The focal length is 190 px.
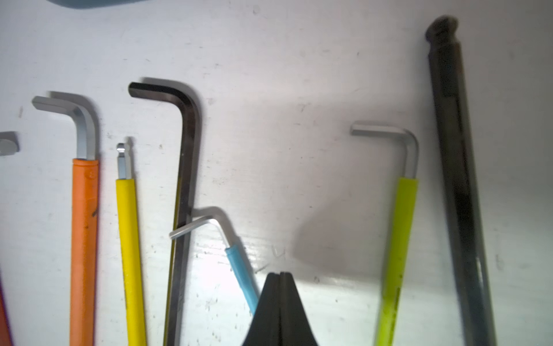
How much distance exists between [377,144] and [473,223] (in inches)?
2.13

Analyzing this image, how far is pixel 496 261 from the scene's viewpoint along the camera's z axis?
0.097 meters

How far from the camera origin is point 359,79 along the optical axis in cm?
9.7

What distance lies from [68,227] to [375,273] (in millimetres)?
196

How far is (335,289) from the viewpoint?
0.359 ft

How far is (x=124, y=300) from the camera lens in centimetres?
12.9

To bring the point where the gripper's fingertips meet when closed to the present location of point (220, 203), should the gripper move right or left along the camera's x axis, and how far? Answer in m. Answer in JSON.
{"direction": "left", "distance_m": 0.033}

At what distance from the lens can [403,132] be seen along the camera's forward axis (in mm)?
96

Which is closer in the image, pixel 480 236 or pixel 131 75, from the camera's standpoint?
pixel 480 236

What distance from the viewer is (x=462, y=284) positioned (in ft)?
0.316

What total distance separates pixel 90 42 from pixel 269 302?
165 mm

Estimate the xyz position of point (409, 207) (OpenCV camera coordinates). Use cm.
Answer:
(6.5, 1.6, 9.5)

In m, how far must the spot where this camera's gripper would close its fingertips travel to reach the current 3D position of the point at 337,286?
0.038

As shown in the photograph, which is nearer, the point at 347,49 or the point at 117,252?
the point at 347,49

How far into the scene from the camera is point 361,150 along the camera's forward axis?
0.100 m

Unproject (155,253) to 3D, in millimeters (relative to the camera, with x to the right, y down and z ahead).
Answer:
(-76, 48, 122)

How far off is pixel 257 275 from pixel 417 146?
0.356 ft

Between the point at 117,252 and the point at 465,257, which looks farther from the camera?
the point at 117,252

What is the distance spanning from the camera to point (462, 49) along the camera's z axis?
0.296 ft

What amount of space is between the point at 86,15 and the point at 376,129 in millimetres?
176

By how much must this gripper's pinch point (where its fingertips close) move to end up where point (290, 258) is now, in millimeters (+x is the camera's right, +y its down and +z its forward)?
(8, -4, 16)

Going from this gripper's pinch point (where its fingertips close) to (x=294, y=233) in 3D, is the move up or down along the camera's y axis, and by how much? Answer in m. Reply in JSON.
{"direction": "up", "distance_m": 0.018}

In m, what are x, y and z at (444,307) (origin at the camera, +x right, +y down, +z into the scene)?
(0.089, 0.067, 0.102)

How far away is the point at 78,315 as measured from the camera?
12.5 cm

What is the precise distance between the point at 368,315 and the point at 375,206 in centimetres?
5.8
